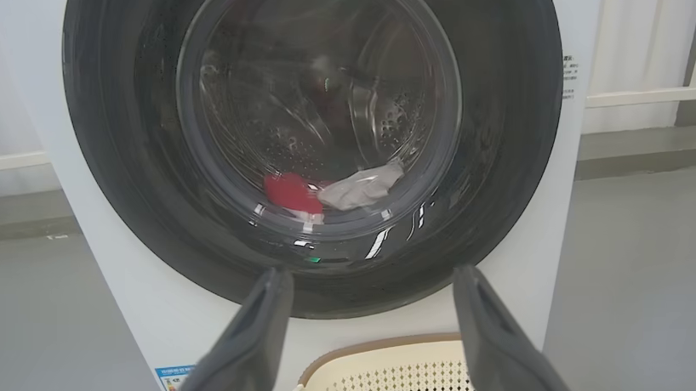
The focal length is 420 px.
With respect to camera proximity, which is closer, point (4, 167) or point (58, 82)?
point (58, 82)

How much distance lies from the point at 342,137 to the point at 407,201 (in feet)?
0.41

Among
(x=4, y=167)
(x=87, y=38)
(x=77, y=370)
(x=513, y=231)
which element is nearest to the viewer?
(x=87, y=38)

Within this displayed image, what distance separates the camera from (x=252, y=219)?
19.84 inches

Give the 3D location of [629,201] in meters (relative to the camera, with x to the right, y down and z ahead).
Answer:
(0.784, 0.017, 1.108)

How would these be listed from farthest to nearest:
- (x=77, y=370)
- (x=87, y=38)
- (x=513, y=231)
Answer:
1. (x=77, y=370)
2. (x=513, y=231)
3. (x=87, y=38)

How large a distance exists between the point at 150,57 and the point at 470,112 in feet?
1.06

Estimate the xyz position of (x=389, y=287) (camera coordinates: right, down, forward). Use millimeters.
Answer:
(49, 110, 490)

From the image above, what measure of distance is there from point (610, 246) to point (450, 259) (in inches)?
27.41

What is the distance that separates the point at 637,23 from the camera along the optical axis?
1.27 metres

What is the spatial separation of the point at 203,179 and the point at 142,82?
0.12 meters

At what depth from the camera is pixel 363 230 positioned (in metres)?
0.52

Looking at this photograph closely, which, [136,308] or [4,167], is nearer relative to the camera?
[136,308]

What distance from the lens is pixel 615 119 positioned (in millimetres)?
1463

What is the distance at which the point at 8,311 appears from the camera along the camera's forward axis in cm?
97.7

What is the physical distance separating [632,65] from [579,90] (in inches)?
46.37

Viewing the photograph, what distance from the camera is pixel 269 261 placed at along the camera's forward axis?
484 mm

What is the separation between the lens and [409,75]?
480mm

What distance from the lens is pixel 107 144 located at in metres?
0.41

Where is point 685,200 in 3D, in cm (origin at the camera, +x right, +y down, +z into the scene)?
(92.9, 1.2, 107.6)

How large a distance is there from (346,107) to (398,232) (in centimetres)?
17.0

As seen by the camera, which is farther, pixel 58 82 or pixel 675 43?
pixel 675 43

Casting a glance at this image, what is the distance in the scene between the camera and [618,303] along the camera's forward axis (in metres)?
0.77
